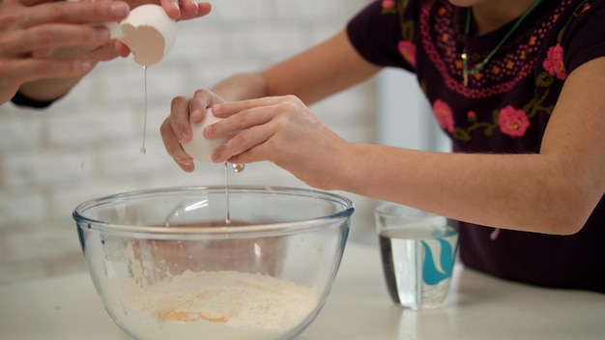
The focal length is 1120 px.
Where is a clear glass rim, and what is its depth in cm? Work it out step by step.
Position in the image: (216, 230)
Edge pixels: (72, 214), (353, 209)
Size in pixels = √((353 − 72)² + (214 − 209)²) = 281 px
Real size ≈ 21.7 cm
Distance from the camera = focal length × real size / size in pixels = 1120 × 21.7 / 281 = 86.5 cm
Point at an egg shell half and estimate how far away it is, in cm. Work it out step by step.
Position in the image: (202, 142)
Edge pixels: (197, 159), (211, 110)
Size in pixels = √((211 − 197)² + (159 − 110)²) = 51 px
Real size ≈ 4.2 cm
Distance from the camera = focal length × real size / size in pixels = 1120 × 4.2 / 51 = 92.2 cm
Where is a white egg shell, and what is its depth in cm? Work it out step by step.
Position in the image: (148, 34)
Edge pixels: (145, 5), (151, 65)
Size in pixels = √((151 − 145)² + (65 − 5)²) = 60 px
Real size ≈ 4.8 cm
Distance from the camera = focal length × real size / size in pixels = 1120 × 4.8 / 60 = 89.6 cm
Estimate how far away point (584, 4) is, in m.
0.973
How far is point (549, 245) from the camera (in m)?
1.108
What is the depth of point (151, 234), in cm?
83.6
